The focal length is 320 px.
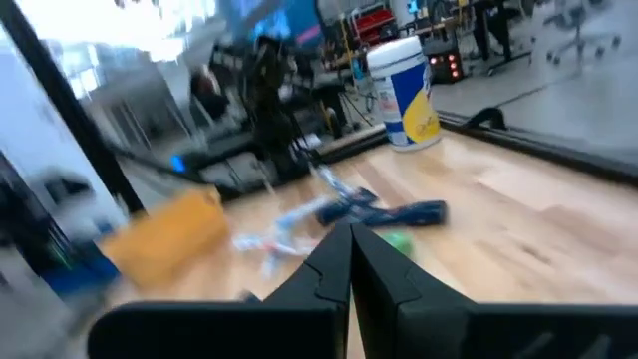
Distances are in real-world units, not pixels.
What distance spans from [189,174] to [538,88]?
3839 mm

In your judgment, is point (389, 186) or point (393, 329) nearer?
point (393, 329)

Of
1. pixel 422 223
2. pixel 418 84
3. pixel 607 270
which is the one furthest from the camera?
pixel 418 84

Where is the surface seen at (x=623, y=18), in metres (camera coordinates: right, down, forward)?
(2.969, -1.590, 3.153)

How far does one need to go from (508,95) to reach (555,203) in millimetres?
3741

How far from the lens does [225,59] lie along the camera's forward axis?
0.559 m

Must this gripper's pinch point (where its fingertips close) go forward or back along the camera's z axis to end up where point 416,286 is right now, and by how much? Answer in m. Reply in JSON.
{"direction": "back", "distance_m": 0.045}

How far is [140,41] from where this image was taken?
12.226ft

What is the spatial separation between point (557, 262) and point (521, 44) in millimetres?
5007

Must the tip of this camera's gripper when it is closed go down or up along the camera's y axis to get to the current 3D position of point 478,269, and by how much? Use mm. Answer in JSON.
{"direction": "down", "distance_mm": 71}

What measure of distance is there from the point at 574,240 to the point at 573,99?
3334 millimetres

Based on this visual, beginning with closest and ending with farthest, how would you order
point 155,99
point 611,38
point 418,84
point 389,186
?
point 389,186 → point 418,84 → point 611,38 → point 155,99

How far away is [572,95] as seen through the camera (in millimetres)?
2952

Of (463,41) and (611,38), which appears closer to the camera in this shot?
(611,38)

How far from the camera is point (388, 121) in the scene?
669 mm

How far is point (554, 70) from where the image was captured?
12.291ft

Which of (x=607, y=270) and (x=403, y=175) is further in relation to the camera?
(x=403, y=175)

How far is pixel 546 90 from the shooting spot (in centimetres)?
328.6

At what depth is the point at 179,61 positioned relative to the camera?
4.078 metres

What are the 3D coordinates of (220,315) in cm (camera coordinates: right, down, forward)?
(-1.1, 1.5, 3.5)

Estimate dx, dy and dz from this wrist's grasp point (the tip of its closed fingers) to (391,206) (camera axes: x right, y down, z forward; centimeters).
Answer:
(9.9, 2.1, 39.0)

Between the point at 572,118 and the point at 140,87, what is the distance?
471.2cm

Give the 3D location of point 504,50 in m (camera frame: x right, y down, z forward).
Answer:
(2.546, -1.799, 4.417)

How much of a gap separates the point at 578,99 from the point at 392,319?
3.649 meters

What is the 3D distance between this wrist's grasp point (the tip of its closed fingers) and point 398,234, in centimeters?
31.4

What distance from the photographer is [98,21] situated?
308.0cm

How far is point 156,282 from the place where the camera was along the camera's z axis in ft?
1.629
